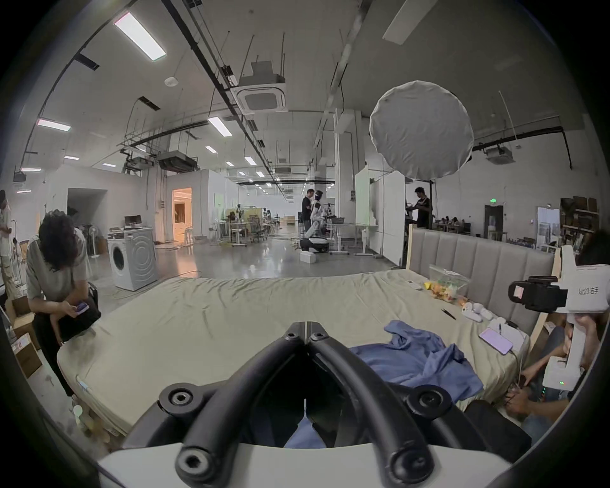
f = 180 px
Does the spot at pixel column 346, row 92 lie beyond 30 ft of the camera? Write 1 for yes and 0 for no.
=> 0
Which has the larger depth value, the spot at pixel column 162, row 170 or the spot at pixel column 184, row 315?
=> The spot at pixel column 162, row 170 is the farther one.
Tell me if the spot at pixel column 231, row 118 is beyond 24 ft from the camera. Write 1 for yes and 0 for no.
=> 0
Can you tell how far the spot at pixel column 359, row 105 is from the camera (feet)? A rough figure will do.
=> About 17 ft from the camera.
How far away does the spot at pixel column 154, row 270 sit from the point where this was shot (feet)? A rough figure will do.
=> The spot at pixel column 154, row 270 sits about 7 ft away.
